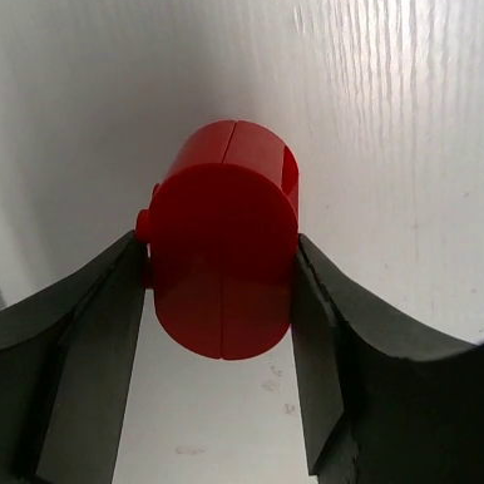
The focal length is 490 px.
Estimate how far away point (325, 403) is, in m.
0.09
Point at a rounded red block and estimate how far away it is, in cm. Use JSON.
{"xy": [217, 227], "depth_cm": 12.5}
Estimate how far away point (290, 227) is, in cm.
12.4
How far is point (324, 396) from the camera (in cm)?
8.7
